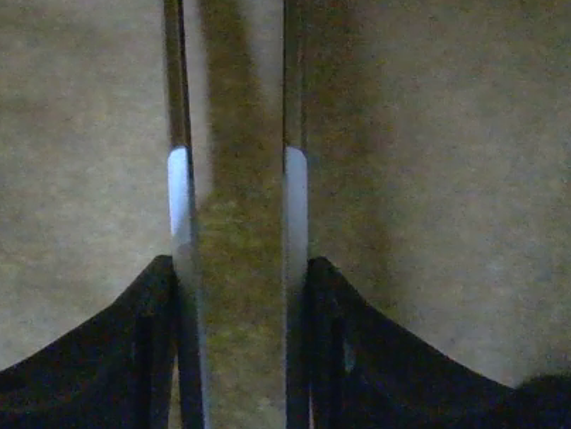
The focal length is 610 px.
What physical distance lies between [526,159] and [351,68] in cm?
5.4

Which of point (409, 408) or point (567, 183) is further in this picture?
point (567, 183)

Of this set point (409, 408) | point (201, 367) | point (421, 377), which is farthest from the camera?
point (201, 367)

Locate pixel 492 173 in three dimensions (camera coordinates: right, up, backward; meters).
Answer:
(0.056, 0.011, -0.169)

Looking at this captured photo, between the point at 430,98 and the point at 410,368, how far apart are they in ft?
0.36

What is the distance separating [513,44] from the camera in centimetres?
17.4

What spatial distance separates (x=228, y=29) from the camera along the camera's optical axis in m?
0.18

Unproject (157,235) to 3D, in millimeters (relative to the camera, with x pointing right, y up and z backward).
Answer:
(-36, -6, -170)

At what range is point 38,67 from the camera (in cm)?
17.8

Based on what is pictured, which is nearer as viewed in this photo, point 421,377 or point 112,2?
point 421,377

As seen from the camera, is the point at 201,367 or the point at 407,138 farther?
the point at 407,138

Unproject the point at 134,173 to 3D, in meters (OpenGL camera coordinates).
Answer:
(-0.043, 0.012, -0.173)

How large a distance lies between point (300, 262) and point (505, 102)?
7.8 centimetres

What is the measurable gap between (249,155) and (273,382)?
62mm

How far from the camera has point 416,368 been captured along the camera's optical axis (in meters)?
0.08

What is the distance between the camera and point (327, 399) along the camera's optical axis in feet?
0.32

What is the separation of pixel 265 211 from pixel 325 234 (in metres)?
0.02

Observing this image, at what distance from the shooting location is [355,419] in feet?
0.24

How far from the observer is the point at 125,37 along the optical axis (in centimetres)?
17.9

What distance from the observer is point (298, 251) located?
0.468 feet

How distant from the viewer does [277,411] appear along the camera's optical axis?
15.8cm

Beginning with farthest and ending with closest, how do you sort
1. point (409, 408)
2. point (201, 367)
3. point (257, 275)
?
point (257, 275) > point (201, 367) > point (409, 408)

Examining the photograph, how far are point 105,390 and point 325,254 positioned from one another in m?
0.10
